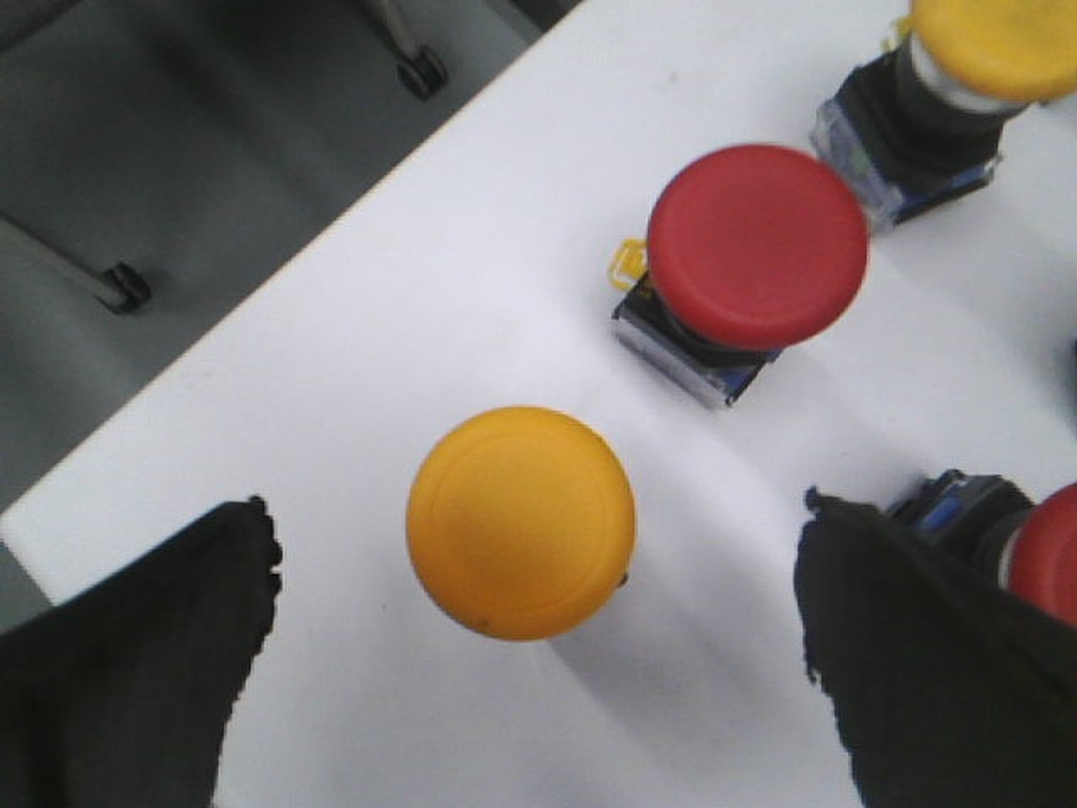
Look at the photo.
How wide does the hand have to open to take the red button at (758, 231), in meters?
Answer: It's about 0.04m across.
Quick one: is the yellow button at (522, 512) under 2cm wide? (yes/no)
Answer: No
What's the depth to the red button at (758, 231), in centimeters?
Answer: 14cm or so.
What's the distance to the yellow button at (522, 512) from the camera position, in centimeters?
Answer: That's 14cm.
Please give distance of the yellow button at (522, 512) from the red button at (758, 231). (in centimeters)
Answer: That's roughly 6cm.
